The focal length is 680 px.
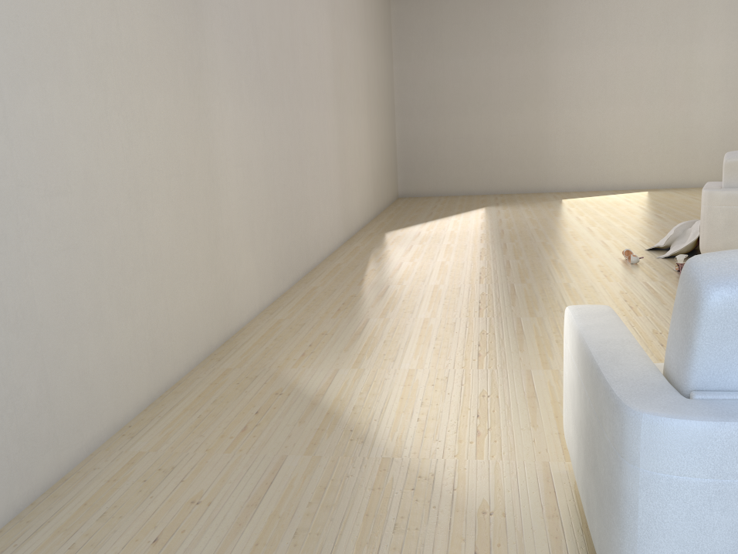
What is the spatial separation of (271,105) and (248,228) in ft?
3.30

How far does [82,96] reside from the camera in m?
2.51

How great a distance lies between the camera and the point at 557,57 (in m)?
10.8

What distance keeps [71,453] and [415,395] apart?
52.6 inches

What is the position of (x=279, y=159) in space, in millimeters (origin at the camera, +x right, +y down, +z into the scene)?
(-636, -838, 4896)

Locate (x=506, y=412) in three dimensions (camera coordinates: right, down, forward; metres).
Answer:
(0.54, 0.53, 2.68)

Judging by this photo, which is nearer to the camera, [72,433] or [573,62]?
[72,433]

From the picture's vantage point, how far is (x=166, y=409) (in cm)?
291

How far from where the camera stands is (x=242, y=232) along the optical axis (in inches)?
162

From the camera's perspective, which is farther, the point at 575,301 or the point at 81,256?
the point at 575,301

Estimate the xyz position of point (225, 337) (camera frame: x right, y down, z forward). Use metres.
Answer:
(-0.80, 0.34, 3.83)

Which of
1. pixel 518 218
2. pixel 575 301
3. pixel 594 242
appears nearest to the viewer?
pixel 575 301

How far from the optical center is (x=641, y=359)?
1.53 meters

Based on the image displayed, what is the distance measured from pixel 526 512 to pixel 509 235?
5276 millimetres

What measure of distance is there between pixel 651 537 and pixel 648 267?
4.22m

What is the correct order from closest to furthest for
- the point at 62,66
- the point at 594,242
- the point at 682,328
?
the point at 682,328, the point at 62,66, the point at 594,242

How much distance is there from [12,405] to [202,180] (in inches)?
67.3

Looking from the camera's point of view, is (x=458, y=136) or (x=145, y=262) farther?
(x=458, y=136)

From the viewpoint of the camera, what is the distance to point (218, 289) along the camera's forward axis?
3.75m

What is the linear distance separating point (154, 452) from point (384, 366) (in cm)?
118

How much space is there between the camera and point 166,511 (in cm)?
210

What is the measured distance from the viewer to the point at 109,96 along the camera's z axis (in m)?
2.68

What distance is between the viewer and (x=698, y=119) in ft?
34.9
